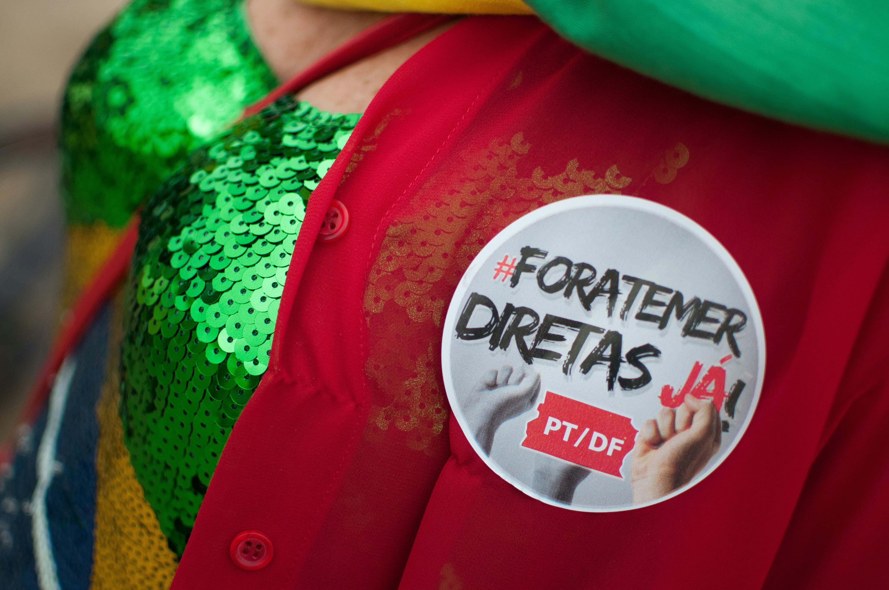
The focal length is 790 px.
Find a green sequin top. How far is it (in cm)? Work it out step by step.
Pixel: (212, 296)
Edges: (170, 545), (280, 100)
Apparent span = sqrt((280 - 170)**2 + (545 - 100)**2) = 458 px
True span ~ 13.3 cm
Distance = focal length * true span / apparent span = 790 * 13.3 / 458 = 22.9 cm
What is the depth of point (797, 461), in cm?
20.8
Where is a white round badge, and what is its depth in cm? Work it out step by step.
Pixel: (602, 352)
Edges: (442, 368), (762, 339)
Apparent span = sqrt((762 - 442)**2 + (368 - 339)**2) = 321 px
True span ~ 8.4 cm
Distance = focal length * true span / apparent span = 790 * 8.4 / 321 = 20.7 cm
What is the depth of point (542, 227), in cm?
20.8
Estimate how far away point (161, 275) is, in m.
0.234
